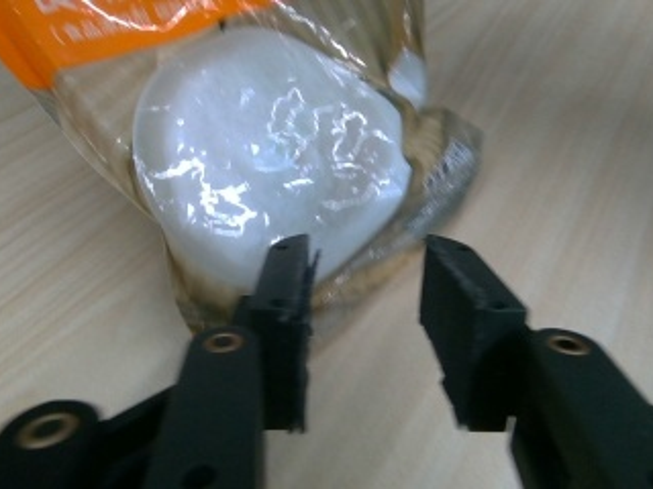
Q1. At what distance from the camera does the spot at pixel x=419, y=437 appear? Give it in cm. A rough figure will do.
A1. 14 cm

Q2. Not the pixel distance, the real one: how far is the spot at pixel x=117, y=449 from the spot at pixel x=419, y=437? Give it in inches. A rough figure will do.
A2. 4 in

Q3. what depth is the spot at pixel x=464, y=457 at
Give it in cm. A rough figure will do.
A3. 14 cm

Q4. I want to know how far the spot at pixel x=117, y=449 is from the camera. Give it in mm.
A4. 62 mm

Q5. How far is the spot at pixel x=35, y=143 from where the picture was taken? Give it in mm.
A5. 192 mm

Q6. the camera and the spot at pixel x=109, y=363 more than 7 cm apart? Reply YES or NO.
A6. YES

